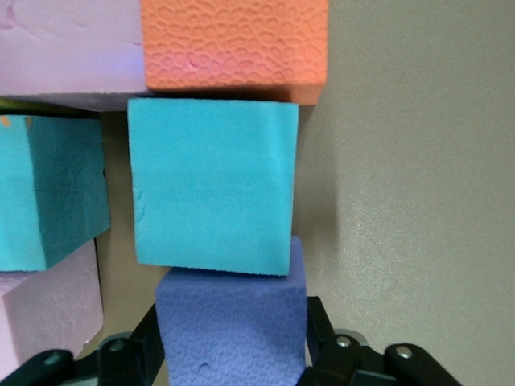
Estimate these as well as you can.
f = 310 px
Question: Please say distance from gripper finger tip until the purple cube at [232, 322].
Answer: The gap is 1.6 in.

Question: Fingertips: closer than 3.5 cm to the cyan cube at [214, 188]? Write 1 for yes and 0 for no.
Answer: 0

